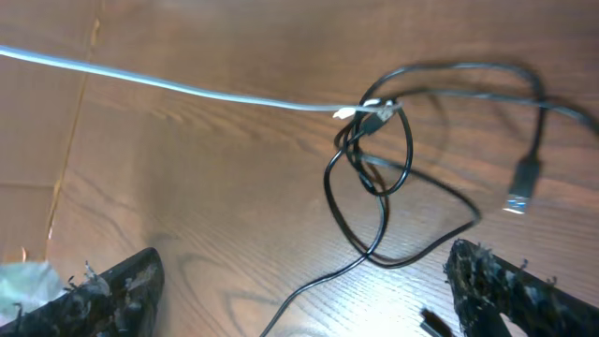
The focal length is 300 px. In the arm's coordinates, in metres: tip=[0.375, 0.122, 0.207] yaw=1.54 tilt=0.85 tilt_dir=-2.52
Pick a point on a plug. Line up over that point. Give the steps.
Plug: at (527, 174)
Spot straight below the gripper: (436, 250)
Offset right in the picture ≈ 0.072 m
Offset up in the picture ≈ 0.060 m
Picture right, in the arm's axes = (cos(yaw), sin(yaw)) = (cos(1.54), sin(1.54)) = (0.031, 1.000)
Picture up, in the arm's axes = (-sin(yaw), cos(yaw)) = (-1.000, 0.031)
Move = offset right × picture right + offset up × picture up = 0.072 × (0.031, 1.000) + 0.060 × (-1.000, 0.031) = (-0.058, 0.074) m
Goal = tip + move = (0.375, 0.122) + (-0.058, 0.074) = (0.317, 0.196) m
Distance to move = √((-0.058)² + 0.074²) = 0.094 m
Lined up before moving (within 0.02 m)? 0.094 ≥ 0.02, so no
